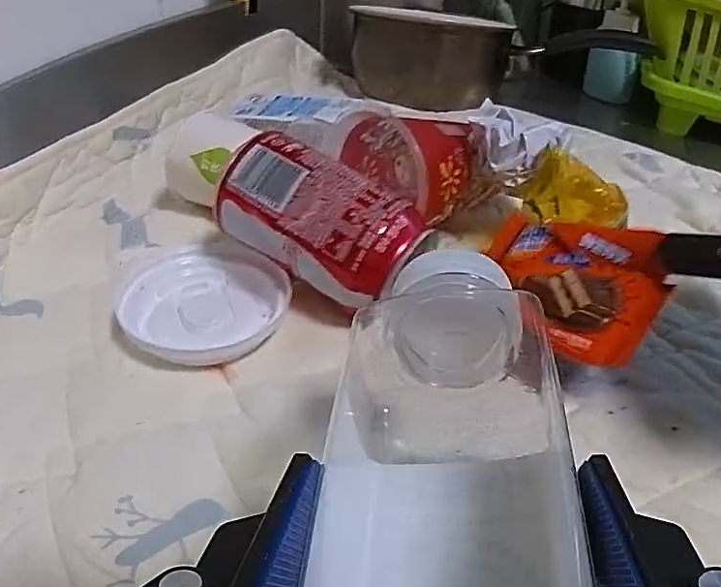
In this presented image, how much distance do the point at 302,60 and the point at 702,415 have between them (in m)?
0.59

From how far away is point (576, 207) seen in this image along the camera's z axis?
339 mm

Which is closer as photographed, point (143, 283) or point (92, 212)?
point (143, 283)

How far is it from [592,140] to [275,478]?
1.547 ft

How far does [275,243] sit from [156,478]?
128 millimetres

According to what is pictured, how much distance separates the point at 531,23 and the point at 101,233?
62.6cm

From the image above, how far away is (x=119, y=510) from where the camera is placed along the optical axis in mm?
219

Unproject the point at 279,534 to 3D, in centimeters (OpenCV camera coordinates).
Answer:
(-1.4, 3.9, 9.2)

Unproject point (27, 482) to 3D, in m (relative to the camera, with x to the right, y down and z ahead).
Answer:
(-0.150, 0.080, 0.225)

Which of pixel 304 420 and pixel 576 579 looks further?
pixel 304 420

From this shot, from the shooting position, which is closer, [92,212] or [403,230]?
[403,230]

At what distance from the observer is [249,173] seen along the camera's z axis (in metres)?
0.29

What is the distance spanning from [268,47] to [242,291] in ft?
1.32

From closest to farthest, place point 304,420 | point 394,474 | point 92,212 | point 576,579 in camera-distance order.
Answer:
point 576,579
point 394,474
point 304,420
point 92,212

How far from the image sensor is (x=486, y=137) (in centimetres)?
33.6

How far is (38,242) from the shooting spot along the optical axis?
1.245ft

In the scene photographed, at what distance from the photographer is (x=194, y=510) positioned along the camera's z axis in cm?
22.0

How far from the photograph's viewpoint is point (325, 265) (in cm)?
28.5

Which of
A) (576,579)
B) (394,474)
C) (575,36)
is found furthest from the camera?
(575,36)

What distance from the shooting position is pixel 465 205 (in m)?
0.37

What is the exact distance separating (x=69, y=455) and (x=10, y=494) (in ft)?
0.11

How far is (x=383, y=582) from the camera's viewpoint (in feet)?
0.30

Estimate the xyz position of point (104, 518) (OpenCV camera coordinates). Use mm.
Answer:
(-107, 88, 214)
